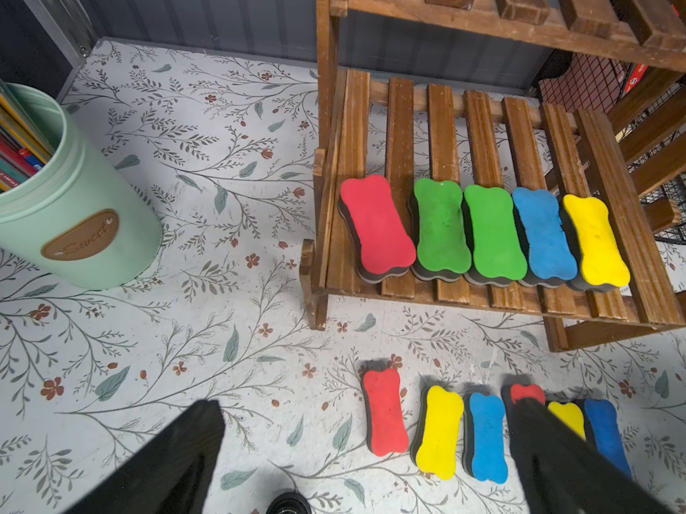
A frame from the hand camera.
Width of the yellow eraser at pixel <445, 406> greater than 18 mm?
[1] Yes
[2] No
1

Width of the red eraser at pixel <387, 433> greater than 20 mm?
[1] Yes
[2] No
1

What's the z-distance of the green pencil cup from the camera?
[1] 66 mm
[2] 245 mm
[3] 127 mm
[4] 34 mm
2

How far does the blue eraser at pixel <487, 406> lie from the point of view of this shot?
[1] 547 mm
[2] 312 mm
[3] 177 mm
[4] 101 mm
2

